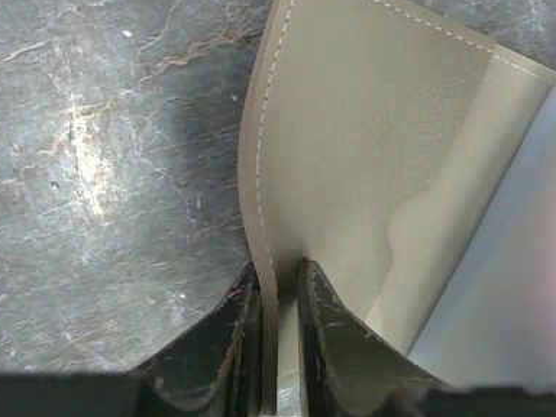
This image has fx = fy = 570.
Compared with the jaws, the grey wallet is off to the right.
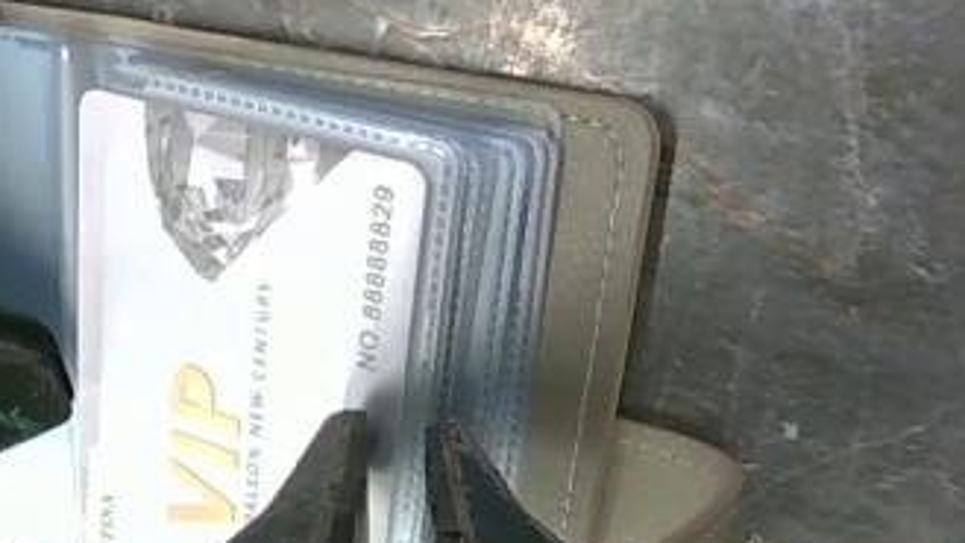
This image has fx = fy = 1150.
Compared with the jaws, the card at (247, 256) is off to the left.
